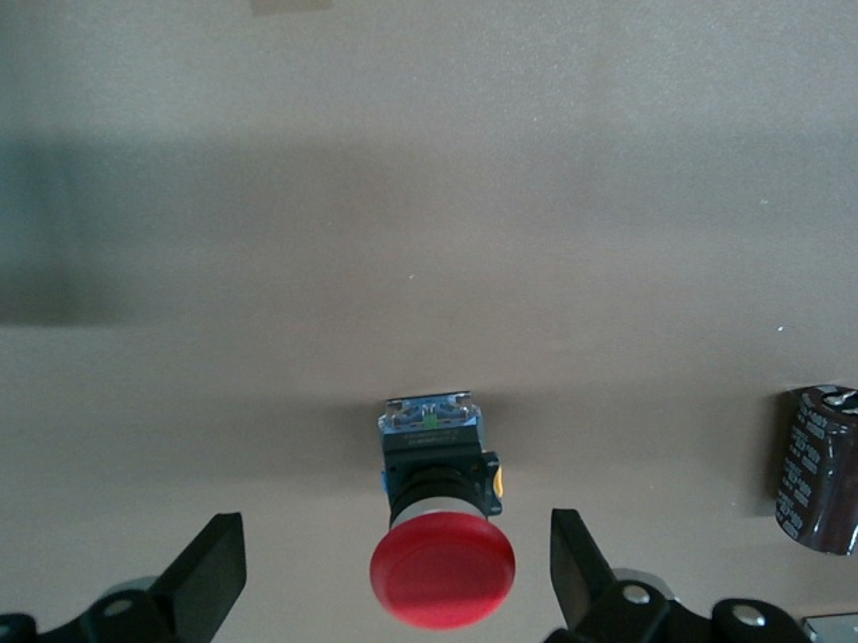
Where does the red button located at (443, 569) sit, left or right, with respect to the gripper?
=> Easy: right.
